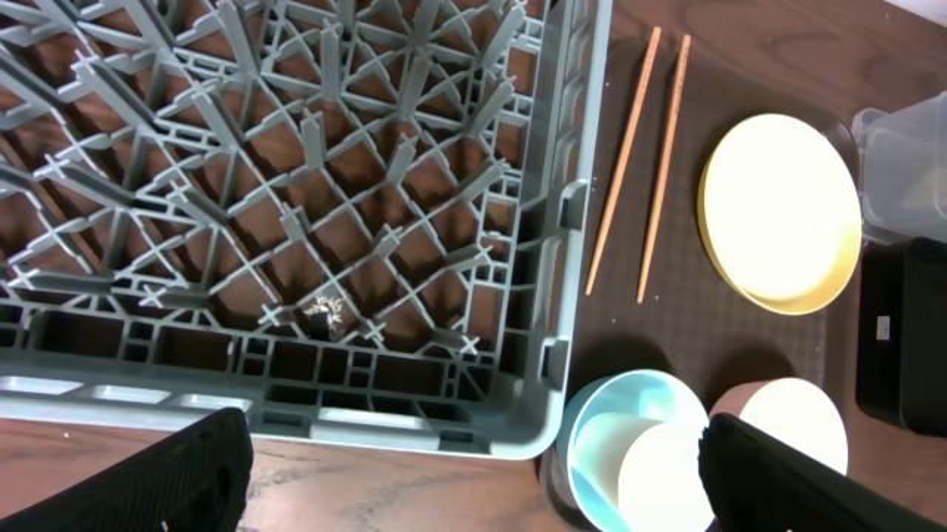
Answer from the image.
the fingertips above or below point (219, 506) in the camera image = above
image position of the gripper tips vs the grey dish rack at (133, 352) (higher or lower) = lower
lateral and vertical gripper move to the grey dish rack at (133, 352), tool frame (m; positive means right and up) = -0.209, -0.102
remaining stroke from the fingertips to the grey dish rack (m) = 0.166
